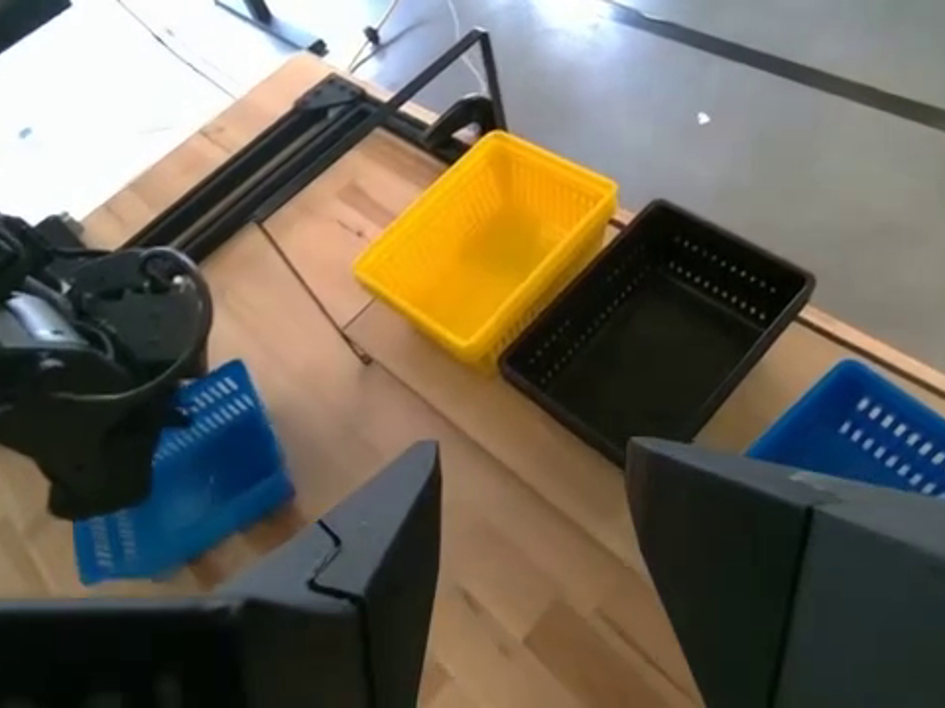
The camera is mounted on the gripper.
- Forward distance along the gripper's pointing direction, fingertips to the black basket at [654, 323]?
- 13.4 inches along the approach axis.
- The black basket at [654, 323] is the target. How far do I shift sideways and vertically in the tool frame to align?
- Move 4.4 inches to the right and 3.3 inches down.
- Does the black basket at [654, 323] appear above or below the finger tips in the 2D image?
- The black basket at [654, 323] appears above the finger tips in the 2D image.
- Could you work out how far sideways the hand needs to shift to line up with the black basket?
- 4.4 inches to the right.
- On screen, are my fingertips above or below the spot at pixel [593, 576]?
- The fingertips appear above the spot at pixel [593, 576] in the photo.
